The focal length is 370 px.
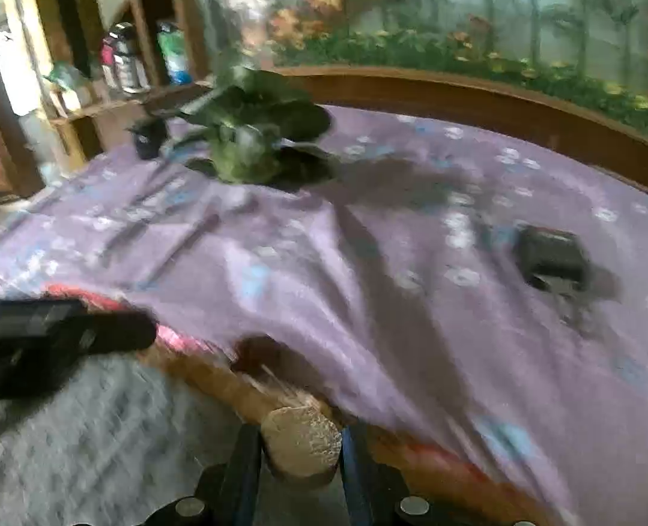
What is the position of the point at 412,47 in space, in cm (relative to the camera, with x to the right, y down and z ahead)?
(29.1, -71.2, 102.8)

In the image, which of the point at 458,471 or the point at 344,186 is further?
the point at 344,186

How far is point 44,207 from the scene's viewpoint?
0.423 metres

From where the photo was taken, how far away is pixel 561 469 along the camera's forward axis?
0.400ft

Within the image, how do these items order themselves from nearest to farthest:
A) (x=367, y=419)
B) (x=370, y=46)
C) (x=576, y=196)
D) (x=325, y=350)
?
(x=367, y=419)
(x=325, y=350)
(x=576, y=196)
(x=370, y=46)

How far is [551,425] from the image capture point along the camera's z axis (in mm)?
141

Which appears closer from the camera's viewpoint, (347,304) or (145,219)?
(347,304)

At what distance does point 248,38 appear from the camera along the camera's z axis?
1.206 metres

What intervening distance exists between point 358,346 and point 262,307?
6.8 cm

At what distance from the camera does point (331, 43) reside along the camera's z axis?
44.04 inches

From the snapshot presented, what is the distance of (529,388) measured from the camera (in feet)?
0.523

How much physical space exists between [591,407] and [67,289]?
357 mm

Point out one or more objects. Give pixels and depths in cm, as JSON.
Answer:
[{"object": "small dark red fruit", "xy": [257, 352], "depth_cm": 16.8}]

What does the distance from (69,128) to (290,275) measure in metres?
2.206

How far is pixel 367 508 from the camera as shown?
70mm

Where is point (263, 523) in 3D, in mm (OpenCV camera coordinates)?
(-22, 98, 114)

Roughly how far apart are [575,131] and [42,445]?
4.197 ft

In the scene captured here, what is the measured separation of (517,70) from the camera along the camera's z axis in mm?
903
